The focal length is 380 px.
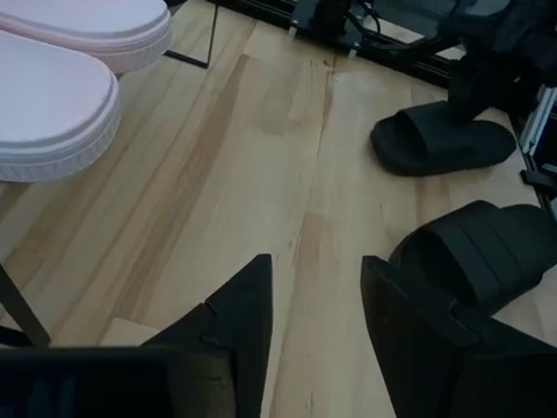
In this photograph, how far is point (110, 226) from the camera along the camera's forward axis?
1.117 feet

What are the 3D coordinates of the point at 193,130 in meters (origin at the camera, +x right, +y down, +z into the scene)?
(-0.100, -0.092, 0.442)

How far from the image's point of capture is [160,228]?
0.35 meters

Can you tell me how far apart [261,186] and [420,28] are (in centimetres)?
57.5

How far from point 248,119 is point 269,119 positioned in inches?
1.12

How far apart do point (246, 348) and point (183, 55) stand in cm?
53.3

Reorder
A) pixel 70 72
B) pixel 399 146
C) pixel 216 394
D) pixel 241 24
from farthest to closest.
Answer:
1. pixel 241 24
2. pixel 399 146
3. pixel 70 72
4. pixel 216 394

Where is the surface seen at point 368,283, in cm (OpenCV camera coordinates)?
(2.3, 1.9, 9.7)

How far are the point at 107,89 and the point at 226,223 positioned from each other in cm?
20.4

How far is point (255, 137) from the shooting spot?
46.2 centimetres

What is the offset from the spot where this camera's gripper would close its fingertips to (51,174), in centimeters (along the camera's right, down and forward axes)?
(-11.3, -3.6, 5.9)

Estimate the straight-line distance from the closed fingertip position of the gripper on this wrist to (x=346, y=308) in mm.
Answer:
261

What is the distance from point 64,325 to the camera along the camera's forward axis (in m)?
0.28

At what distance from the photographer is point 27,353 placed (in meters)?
0.04

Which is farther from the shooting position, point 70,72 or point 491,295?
point 491,295

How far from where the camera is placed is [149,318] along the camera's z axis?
0.991 feet

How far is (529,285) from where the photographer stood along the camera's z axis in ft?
1.21

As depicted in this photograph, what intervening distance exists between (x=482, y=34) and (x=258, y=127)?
0.28 m

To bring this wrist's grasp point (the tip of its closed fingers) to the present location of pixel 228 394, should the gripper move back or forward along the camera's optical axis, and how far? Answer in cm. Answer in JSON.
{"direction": "back", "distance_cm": 5.4}

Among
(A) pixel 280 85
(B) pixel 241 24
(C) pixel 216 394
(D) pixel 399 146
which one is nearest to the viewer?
(C) pixel 216 394

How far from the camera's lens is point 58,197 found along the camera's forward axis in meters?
0.34

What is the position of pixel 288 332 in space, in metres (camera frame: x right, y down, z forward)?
(0.009, 0.108, 0.325)

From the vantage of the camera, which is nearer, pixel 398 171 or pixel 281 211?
pixel 281 211

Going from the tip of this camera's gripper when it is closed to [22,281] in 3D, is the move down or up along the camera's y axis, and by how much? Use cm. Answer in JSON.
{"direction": "down", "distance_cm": 3.7}

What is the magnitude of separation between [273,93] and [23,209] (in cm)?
33.5

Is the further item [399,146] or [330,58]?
[330,58]

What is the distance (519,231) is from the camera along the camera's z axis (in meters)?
0.40
